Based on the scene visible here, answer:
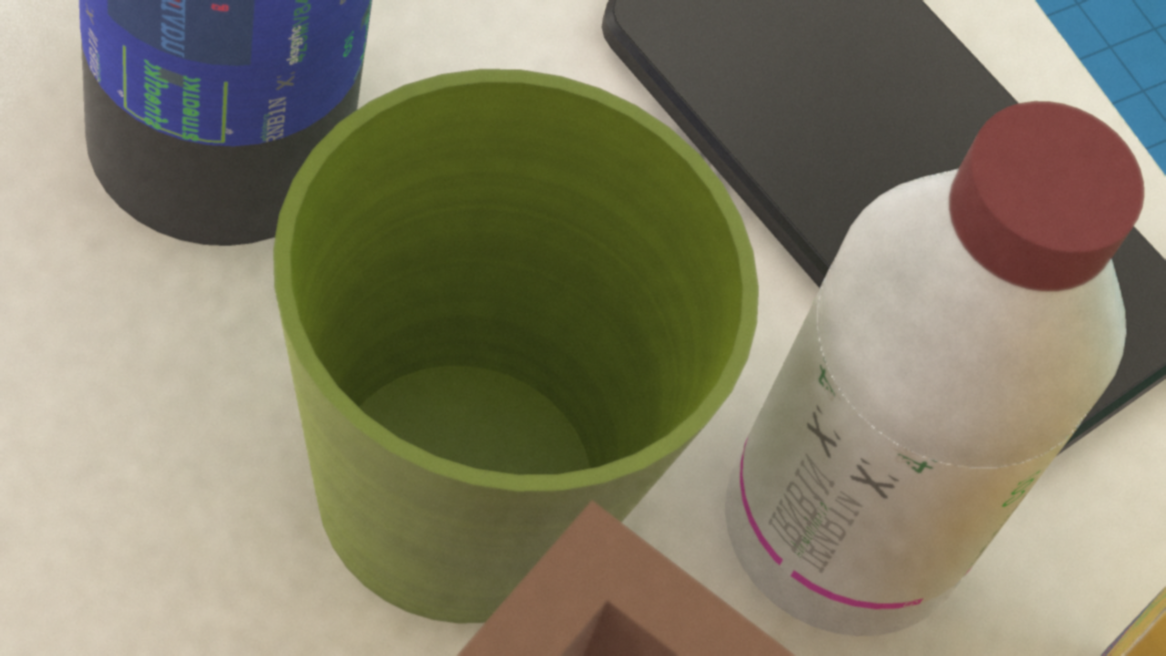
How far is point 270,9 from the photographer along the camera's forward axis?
1.457 feet

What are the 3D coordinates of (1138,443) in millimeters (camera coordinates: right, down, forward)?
(126, 26, 529)

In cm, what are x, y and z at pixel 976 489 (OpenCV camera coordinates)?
(7.3, 3.0, 43.3)

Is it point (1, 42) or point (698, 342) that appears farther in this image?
point (1, 42)

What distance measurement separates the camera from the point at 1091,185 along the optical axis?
1.280 feet

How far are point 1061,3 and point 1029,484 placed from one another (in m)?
1.13

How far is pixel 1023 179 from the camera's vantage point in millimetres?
388

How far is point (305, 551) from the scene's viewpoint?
484mm

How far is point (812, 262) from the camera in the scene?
0.53m

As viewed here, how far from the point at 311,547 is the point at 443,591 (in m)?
0.04

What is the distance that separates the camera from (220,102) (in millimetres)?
468

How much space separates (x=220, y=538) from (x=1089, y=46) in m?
1.12

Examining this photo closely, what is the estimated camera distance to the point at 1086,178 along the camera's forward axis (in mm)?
391

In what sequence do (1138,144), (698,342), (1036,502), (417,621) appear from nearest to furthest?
(698,342) < (417,621) < (1036,502) < (1138,144)

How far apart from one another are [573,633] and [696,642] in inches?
0.75

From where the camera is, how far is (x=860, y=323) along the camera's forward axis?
41.6cm
